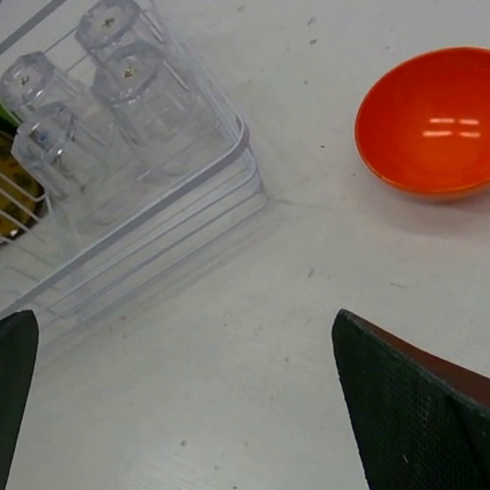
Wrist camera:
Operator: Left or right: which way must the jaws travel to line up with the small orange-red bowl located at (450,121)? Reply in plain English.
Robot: For the small orange-red bowl, it's right.
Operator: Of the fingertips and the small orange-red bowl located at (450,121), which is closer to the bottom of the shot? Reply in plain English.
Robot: The fingertips are nearer the bottom of the shot than the small orange-red bowl located at (450,121).
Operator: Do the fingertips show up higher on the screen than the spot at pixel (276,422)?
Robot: Yes.
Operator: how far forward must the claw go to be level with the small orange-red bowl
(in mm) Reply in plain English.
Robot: Roughly 221mm ahead of the tips.
